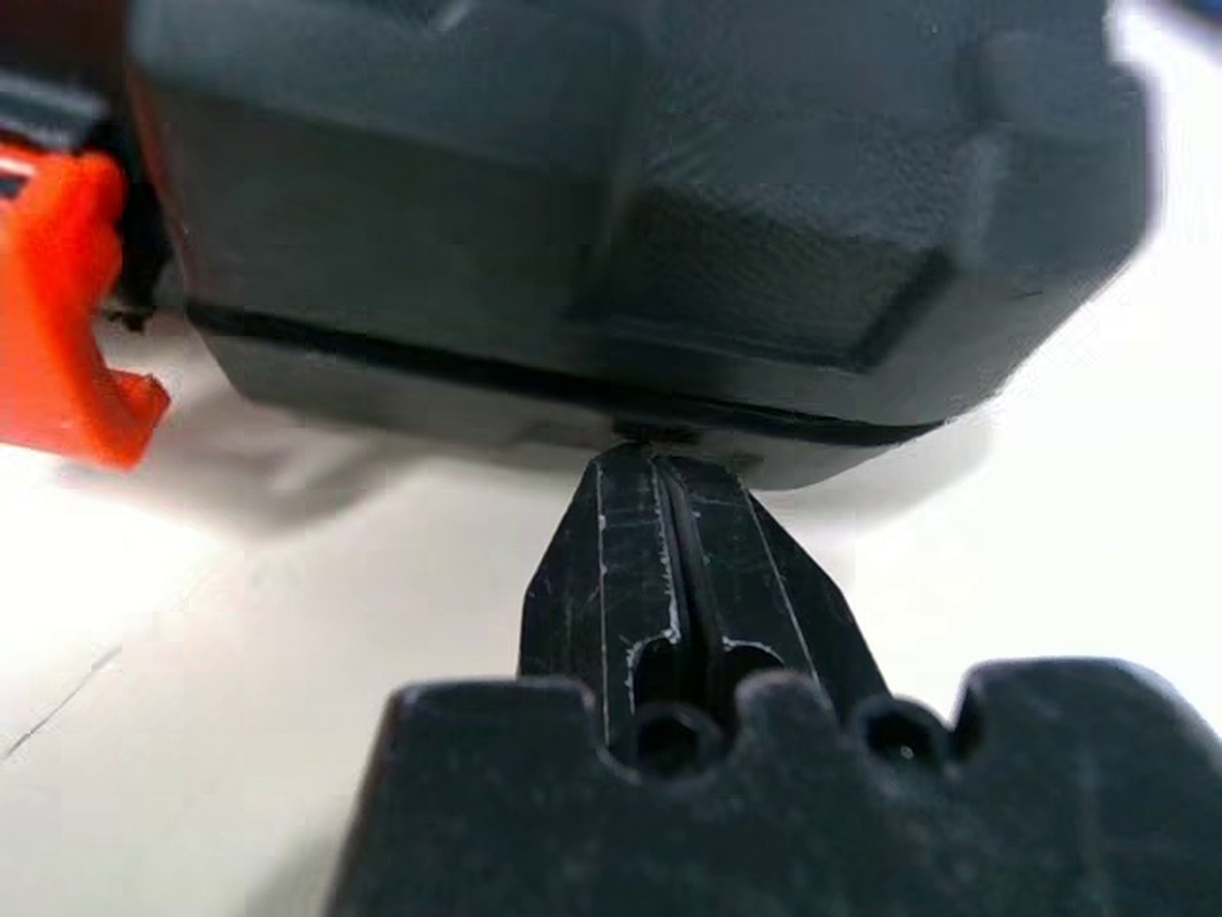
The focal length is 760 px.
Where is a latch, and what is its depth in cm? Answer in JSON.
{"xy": [67, 306], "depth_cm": 7.0}
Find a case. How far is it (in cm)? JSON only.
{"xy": [631, 191], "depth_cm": 6.2}
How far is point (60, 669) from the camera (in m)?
0.10
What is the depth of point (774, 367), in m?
0.08
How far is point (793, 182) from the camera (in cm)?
6.3
